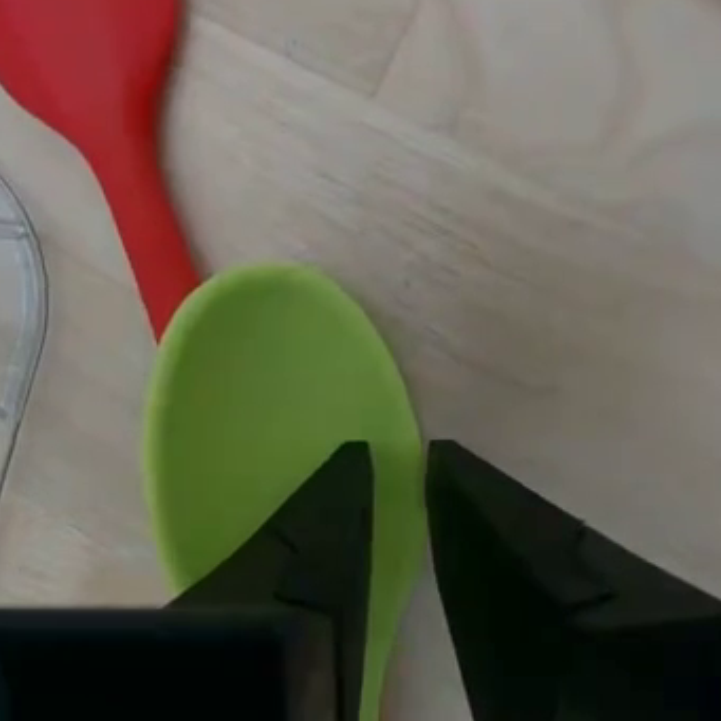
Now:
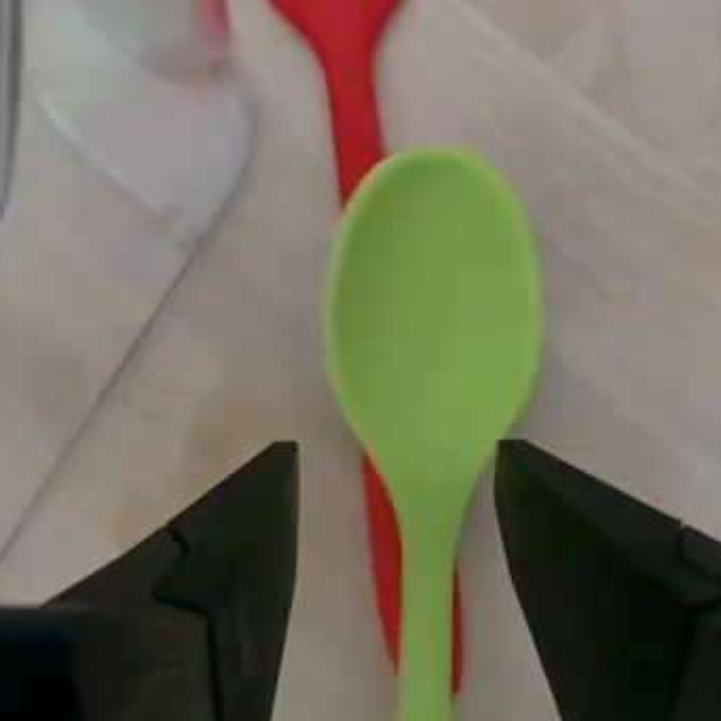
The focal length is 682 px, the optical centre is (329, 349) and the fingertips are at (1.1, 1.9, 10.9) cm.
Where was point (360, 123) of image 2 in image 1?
[157, 242]
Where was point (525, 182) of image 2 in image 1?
[381, 268]
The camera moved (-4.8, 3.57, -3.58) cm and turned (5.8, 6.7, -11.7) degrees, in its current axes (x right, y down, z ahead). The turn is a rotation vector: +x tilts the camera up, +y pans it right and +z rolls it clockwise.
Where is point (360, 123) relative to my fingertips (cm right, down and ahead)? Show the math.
Same point in image 1: (157, 242)
Lens distortion: small
Corrected for the turn = (157, 242) rotated by (-5.8, -6.7, 11.7) degrees = (92, 267)
Parallax in x = 92 − 360 = -268 px
Pixels from centre = 92 − 329 = -237 px
Depth = (focal length × move right − pixels from centre × move ahead) ÷ parallax = (682 × (-4.8) − (-237) × (-3.58)) ÷ (-268) = (-3273.6 − 848.46) ÷ (-268) = -4122.06 ÷ (-268) = 15.4 cm
Right of the camera = (x − centre x) × depth ÷ focal length = (360 − 329) × 15.4 ÷ 682 = 0.7 cm
Down from the camera = (y − centre y) × depth ÷ focal length = (123 − 349) × 15.4 ÷ 682 = -5.1 cm
Offset = (right, down, depth) − fingertips = (0.7, -5.1, 15.4) − (1.1, 1.9, 10.9) = (-0.4, -7.0, 4.5) cm
Between the fingers? no
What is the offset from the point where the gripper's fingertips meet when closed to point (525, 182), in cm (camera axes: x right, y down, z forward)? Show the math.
Same point in image 1: (381, 268)
Lens distortion: small
Corrected for the turn = (381, 268) rotated by (-5.8, -6.7, 11.7) degrees = (310, 341)
Parallax in x = 310 − 525 = -215 px
Pixels from centre = 310 − 329 = -19 px
Depth = (focal length × move right − pixels from centre × move ahead) ÷ parallax = (682 × (-4.8) − (-19) × (-3.58)) ÷ (-215) = (-3273.6 − 68.02) ÷ (-215) = -3341.62 ÷ (-215) = 15.5 cm
Right of the camera = (x − centre x) × depth ÷ focal length = (525 − 329) × 15.5 ÷ 682 = 4.5 cm
Down from the camera = (y − centre y) × depth ÷ focal length = (182 − 349) × 15.5 ÷ 682 = -3.8 cm
Offset = (right, down, depth) − fingertips = (4.5, -3.8, 15.5) − (1.1, 1.9, 10.9) = (3.4, -5.7, 4.6) cm
Between the fingers? no
